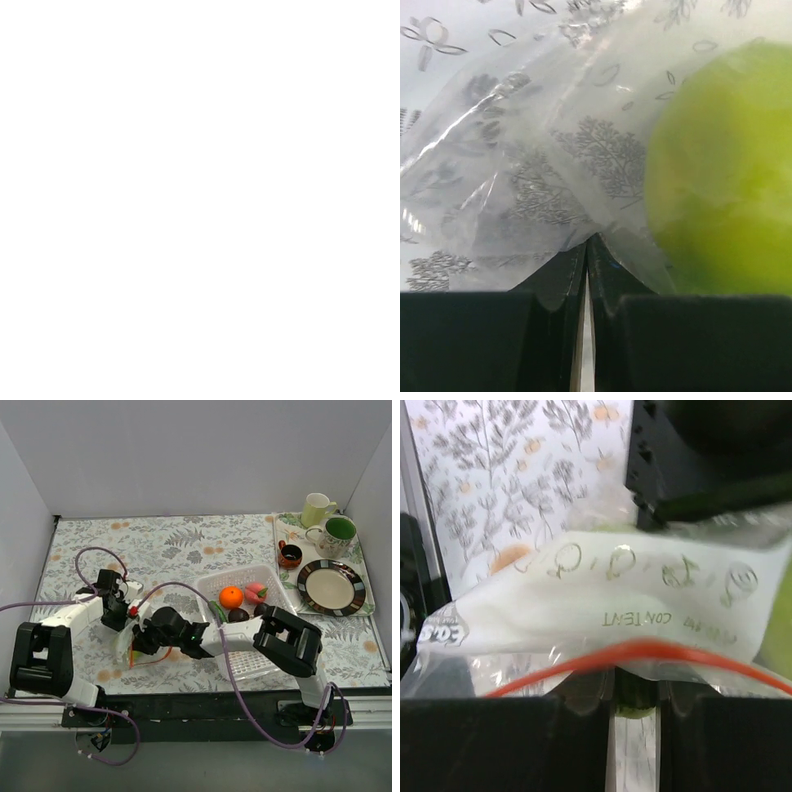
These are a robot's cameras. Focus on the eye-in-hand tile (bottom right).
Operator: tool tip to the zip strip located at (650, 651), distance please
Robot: It's 4.2 centimetres.
